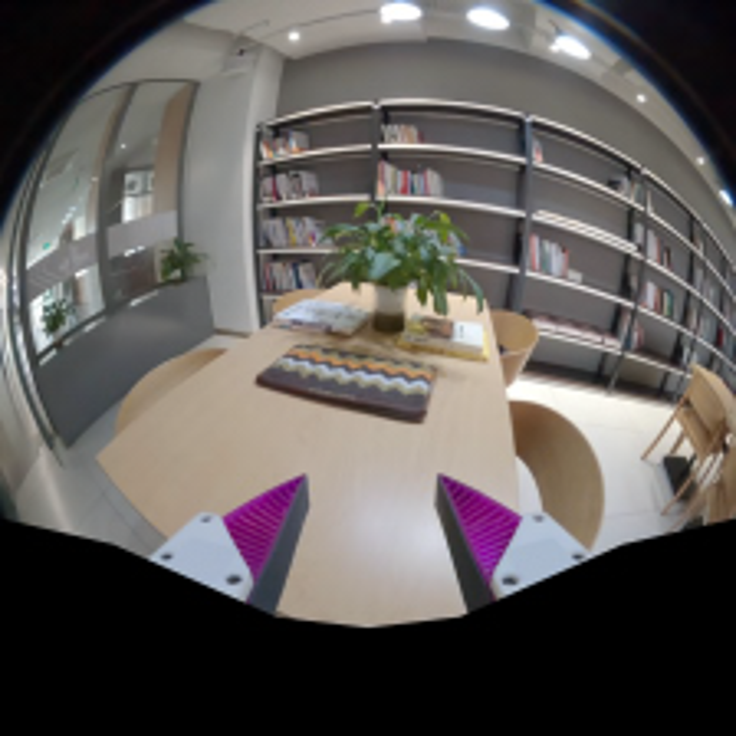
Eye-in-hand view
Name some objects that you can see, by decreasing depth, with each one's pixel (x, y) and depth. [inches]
- green potted plant: [182, 257]; 83.3 in
- wooden chair: [294, 297]; 48.1 in
- wooden chair: [514, 333]; 43.3 in
- book: [310, 313]; 33.3 in
- book: [451, 336]; 27.6 in
- wooden chair: [162, 379]; 25.3 in
- wooden chair: [566, 471]; 17.2 in

